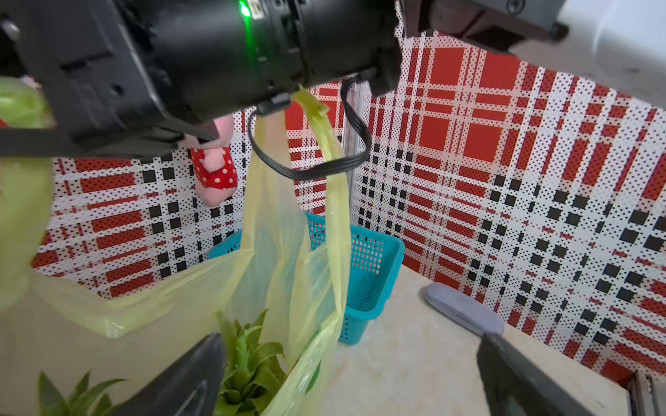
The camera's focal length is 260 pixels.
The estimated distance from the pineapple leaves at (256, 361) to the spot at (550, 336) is 62.7 cm.
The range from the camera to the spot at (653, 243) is 40.0 cm.
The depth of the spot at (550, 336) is 54.2 cm.
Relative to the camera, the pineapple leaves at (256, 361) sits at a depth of 24.3 cm.
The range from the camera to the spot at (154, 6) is 9.5 cm.
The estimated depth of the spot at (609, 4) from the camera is 8.7 cm.
